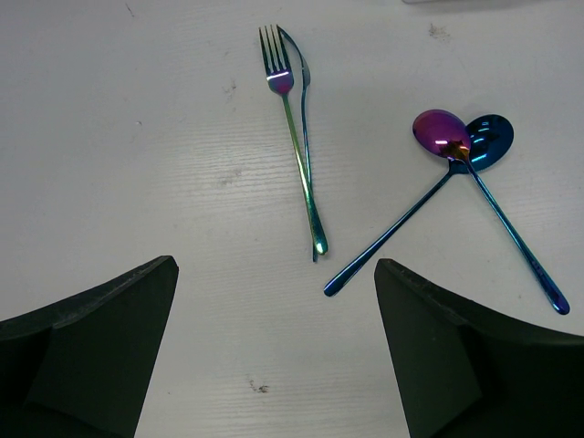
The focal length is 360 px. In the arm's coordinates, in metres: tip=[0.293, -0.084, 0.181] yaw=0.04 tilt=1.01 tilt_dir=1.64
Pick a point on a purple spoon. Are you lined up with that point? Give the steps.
Purple spoon: pixel (439, 130)
Spot straight below the gripper: (292, 267)
Error right in the picture ≈ 0.126 m
Error up in the picture ≈ 0.115 m
Picture right, in the arm's axes = (cos(yaw), sin(yaw)) = (cos(0.04), sin(0.04)) = (0.999, 0.040)
Picture up, in the arm's axes = (-sin(yaw), cos(yaw)) = (-0.040, 0.999)
Move = error right * picture right + error up * picture up = 0.126 * (0.999, 0.040) + 0.115 * (-0.040, 0.999) = (0.121, 0.120) m
Target = tip + move = (0.293, -0.084) + (0.121, 0.120) = (0.414, 0.036) m
Length of the move = sqrt(0.121^2 + 0.120^2) = 0.170 m
Lined up (within 0.02 m)? 0.170 >= 0.02, so no
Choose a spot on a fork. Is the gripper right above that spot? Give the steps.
Fork: pixel (276, 63)
Spot straight below the gripper: (292, 267)
Error right in the picture ≈ -0.013 m
Error up in the picture ≈ 0.185 m
Picture right, in the arm's axes = (cos(yaw), sin(yaw)) = (cos(0.04), sin(0.04)) = (0.999, 0.040)
Picture up, in the arm's axes = (-sin(yaw), cos(yaw)) = (-0.040, 0.999)
Move = error right * picture right + error up * picture up = -0.013 * (0.999, 0.040) + 0.185 * (-0.040, 0.999) = (-0.020, 0.184) m
Target = tip + move = (0.293, -0.084) + (-0.020, 0.184) = (0.273, 0.100) m
Length of the move = sqrt((-0.020)^2 + 0.184^2) = 0.185 m
Lined up (within 0.02 m)? 0.185 >= 0.02, so no
